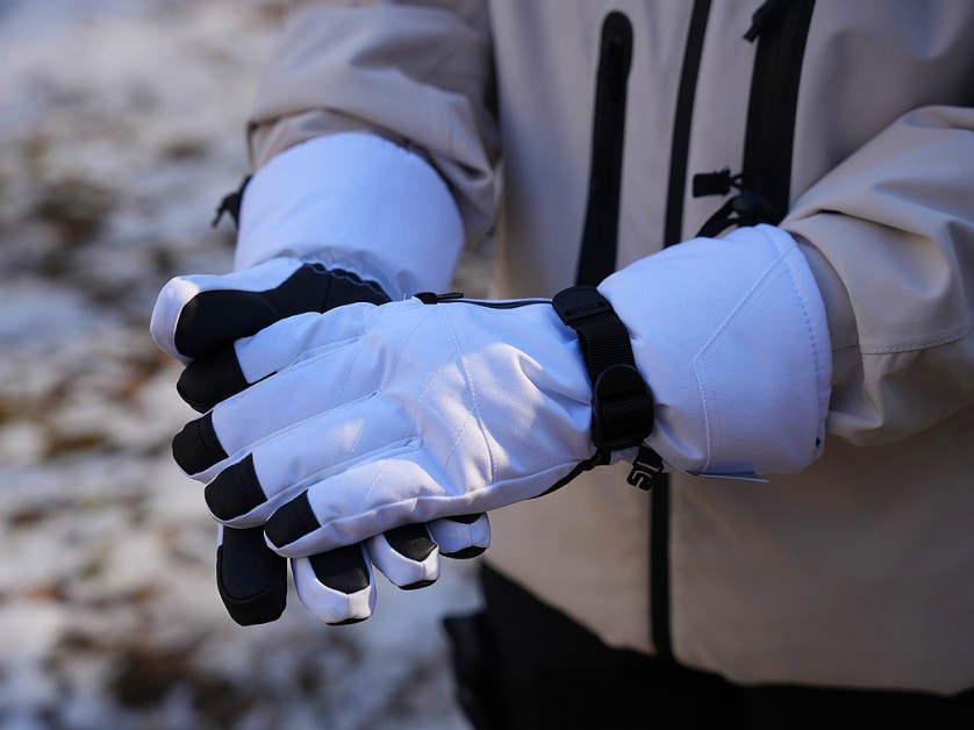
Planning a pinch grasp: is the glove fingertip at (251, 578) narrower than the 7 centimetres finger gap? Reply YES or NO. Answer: YES
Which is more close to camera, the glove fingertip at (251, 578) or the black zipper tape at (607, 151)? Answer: The glove fingertip
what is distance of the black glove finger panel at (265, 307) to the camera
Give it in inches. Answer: Around 21.6 inches
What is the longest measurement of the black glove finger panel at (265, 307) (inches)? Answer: Around 3.6 inches
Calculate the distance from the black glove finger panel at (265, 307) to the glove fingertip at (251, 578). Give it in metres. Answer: Around 0.120 metres
